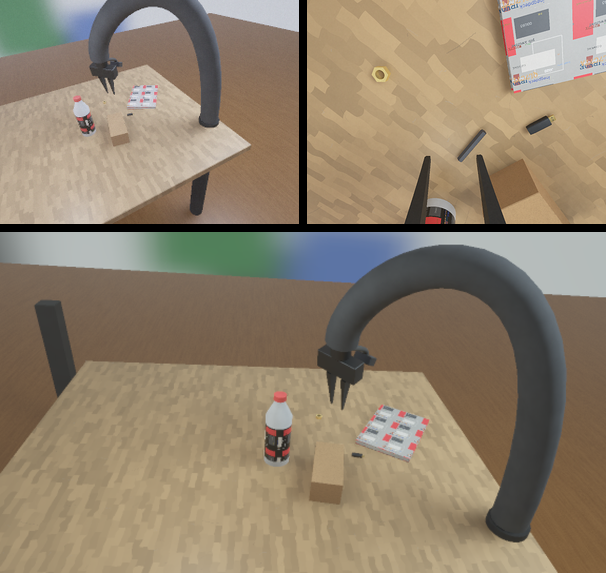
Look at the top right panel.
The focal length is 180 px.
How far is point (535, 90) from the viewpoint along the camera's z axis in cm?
20.6

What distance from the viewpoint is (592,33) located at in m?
0.170

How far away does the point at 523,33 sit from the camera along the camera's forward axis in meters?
0.172

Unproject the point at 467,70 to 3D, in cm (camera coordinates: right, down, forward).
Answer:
(1.3, -4.6, 20.1)

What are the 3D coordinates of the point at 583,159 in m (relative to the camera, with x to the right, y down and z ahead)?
(0.169, 0.063, 0.240)

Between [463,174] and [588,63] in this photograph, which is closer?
[588,63]

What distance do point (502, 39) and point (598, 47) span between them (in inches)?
3.59

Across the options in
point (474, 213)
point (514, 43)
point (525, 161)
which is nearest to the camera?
point (514, 43)

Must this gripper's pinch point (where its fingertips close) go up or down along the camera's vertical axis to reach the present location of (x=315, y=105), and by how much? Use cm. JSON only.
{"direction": "up", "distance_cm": 4.0}

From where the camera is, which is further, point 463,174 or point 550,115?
point 463,174

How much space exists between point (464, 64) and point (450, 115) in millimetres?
65

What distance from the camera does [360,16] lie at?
18.4cm

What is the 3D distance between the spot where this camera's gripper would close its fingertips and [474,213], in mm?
208

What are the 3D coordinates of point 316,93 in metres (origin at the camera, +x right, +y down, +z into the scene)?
(-0.171, -0.022, 0.219)

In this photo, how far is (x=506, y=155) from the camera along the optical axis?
24.3 cm

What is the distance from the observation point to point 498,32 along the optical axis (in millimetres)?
184

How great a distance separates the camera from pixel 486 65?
0.198 m

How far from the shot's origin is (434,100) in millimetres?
216

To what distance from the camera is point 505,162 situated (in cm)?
24.7

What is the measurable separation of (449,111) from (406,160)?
9.7 centimetres

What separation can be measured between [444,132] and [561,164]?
0.542 ft

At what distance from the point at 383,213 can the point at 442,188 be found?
11.6cm

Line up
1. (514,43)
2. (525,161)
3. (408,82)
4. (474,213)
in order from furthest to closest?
(474,213) > (525,161) > (408,82) > (514,43)

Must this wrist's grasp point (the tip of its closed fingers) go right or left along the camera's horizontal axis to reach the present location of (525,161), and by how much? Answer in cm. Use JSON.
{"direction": "right", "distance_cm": 9.6}

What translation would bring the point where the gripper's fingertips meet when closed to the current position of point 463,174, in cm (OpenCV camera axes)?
(1.3, 5.8, 13.0)

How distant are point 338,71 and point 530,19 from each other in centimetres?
21.2

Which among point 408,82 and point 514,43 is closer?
point 514,43
